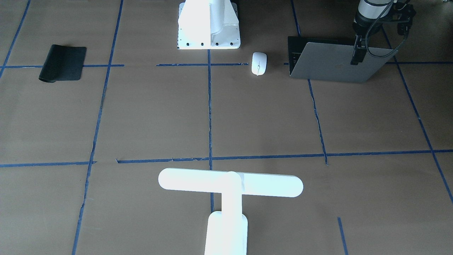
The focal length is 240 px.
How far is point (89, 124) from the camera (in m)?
0.874
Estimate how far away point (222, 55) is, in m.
1.018
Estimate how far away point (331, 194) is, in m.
0.808
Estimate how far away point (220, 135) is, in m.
0.875
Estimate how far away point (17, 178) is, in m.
0.781
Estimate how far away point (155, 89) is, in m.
0.937
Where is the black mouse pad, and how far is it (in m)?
(74, 56), 0.982 m
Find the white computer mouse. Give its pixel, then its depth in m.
(258, 67), 0.972 m
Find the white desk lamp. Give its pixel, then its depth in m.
(227, 229), 0.425 m
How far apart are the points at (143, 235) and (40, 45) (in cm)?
87.9
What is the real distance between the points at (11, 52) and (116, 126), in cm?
55.7
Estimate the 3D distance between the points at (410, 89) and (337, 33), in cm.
38.3
